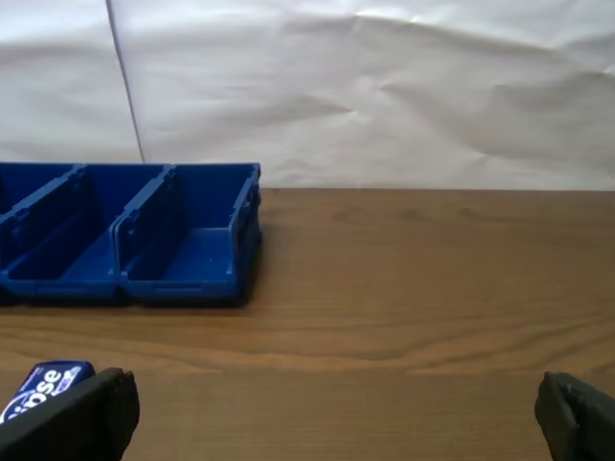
[request] remaining TCP advance to the blue pack?
[reply] 13.1 cm.
[request] Operator here: in the gripper camera, should I jog up or down to aim at the blue pack?
[reply] Down.
[request] Relative to the gripper, how far over to the left or right is the blue pack?
[reply] 19.3 cm left.
